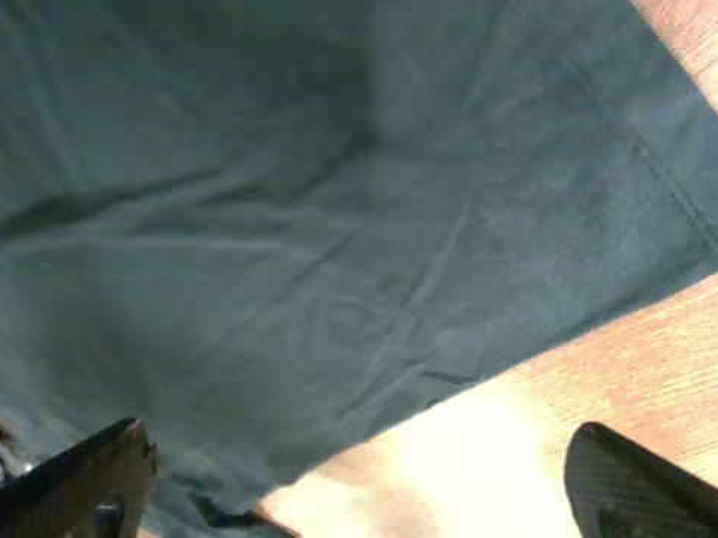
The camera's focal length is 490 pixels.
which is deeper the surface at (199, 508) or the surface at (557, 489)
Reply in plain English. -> My answer is the surface at (199, 508).
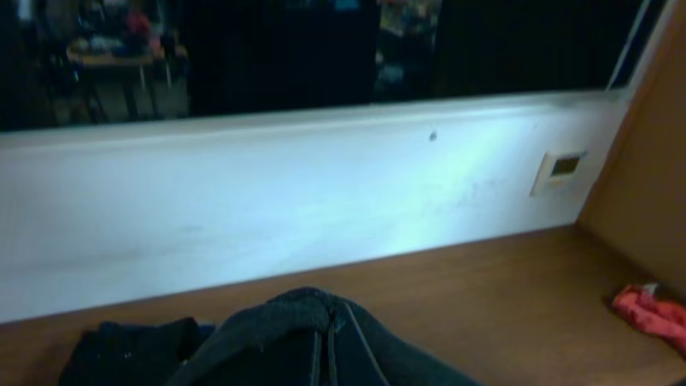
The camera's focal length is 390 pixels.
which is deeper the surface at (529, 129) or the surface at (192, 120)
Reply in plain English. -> My answer is the surface at (529, 129).
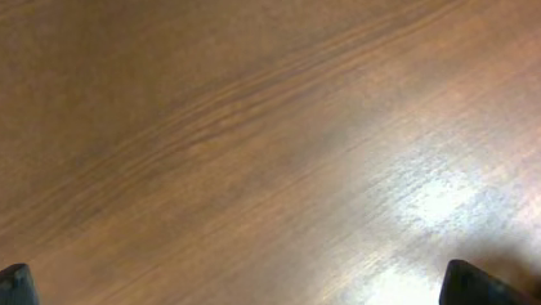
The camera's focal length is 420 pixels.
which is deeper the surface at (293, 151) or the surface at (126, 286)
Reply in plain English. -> My answer is the surface at (293, 151).
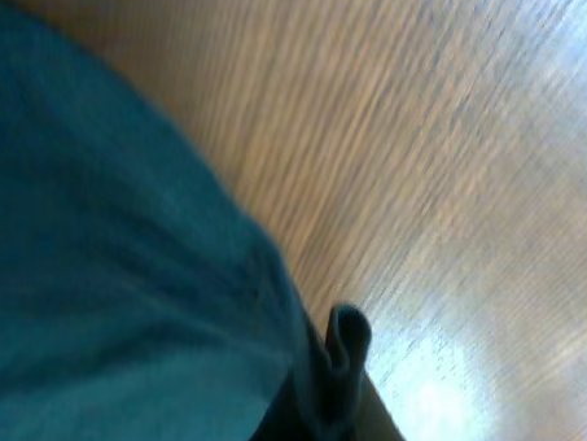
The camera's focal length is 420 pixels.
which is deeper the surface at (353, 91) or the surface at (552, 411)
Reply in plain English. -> My answer is the surface at (552, 411).
